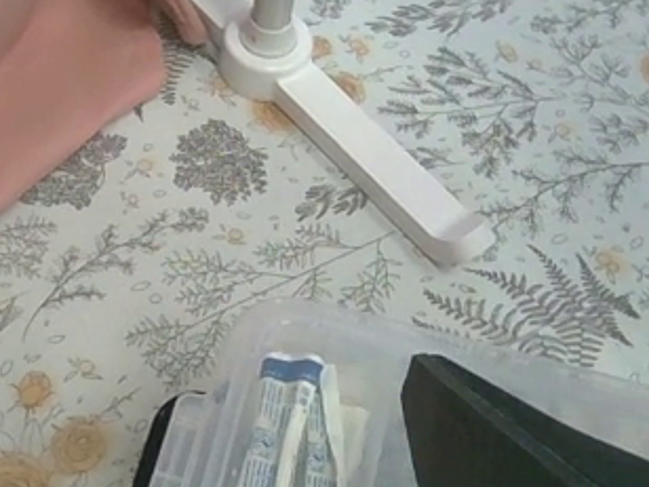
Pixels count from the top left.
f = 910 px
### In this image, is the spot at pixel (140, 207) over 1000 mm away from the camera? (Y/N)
N

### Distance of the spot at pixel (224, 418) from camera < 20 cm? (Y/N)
N

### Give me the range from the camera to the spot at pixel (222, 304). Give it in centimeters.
50.3 cm

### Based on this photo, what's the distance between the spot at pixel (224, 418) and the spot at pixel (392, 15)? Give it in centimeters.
38.0 cm

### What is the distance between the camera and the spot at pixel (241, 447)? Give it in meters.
0.332 m

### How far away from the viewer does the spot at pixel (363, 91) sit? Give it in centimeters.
59.8 cm

